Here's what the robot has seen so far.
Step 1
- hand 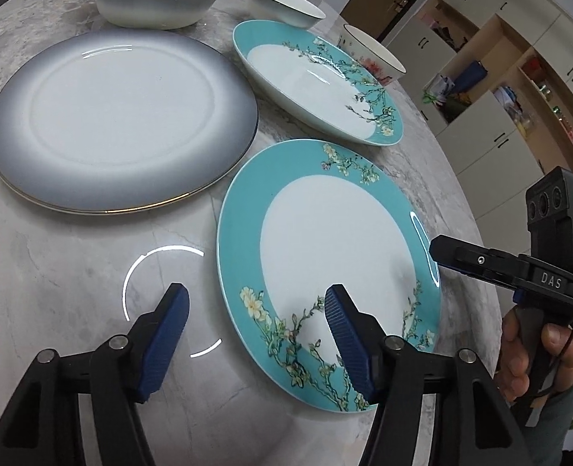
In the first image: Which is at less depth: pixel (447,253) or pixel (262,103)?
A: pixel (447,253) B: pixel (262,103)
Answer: A: pixel (447,253)
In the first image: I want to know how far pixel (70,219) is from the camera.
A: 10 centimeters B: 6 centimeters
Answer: A: 10 centimeters
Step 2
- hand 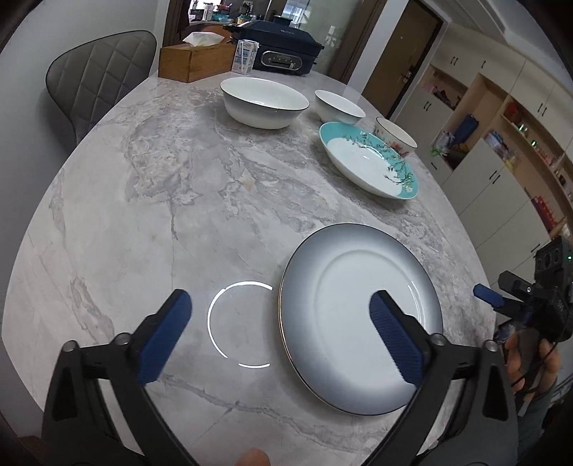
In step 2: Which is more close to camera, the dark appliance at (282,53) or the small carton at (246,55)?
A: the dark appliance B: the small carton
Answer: B: the small carton
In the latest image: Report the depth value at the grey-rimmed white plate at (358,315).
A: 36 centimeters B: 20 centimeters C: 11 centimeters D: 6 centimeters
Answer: B: 20 centimeters
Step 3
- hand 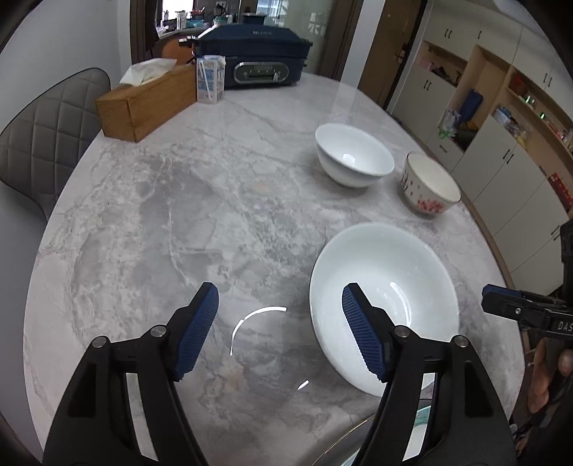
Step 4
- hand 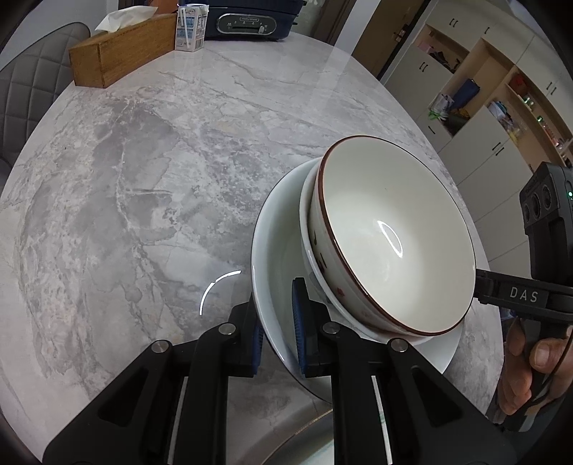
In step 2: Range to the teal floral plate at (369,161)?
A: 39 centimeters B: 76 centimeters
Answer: A: 39 centimeters
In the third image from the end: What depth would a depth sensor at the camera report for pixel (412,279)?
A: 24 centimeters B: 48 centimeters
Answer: A: 24 centimeters
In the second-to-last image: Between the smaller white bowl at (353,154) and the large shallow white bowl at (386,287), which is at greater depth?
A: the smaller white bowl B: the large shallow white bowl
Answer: A: the smaller white bowl
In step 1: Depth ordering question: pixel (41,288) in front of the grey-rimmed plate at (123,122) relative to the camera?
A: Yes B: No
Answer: A: Yes
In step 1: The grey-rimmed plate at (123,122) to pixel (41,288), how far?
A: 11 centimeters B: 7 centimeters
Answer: A: 11 centimeters
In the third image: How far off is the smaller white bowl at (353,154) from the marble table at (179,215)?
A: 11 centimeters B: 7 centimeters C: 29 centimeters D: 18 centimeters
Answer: C: 29 centimeters
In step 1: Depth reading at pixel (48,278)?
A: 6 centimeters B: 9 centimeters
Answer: B: 9 centimeters
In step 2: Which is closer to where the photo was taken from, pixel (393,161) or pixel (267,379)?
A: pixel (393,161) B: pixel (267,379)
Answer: B: pixel (267,379)
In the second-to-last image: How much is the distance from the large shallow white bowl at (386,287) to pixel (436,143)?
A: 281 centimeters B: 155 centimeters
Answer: A: 281 centimeters
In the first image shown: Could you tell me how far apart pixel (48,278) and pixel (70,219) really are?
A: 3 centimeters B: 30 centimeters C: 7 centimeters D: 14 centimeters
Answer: A: 3 centimeters
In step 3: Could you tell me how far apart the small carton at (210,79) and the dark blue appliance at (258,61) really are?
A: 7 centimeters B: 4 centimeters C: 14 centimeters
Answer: C: 14 centimeters
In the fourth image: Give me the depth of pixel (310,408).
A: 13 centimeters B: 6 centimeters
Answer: A: 13 centimeters
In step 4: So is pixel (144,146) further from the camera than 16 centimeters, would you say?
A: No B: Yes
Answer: B: Yes
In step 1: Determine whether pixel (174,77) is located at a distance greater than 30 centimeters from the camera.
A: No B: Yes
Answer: A: No
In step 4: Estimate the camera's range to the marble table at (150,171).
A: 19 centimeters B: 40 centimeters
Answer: A: 19 centimeters
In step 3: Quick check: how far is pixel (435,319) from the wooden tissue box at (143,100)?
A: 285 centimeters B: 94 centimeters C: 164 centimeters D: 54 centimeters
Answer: D: 54 centimeters
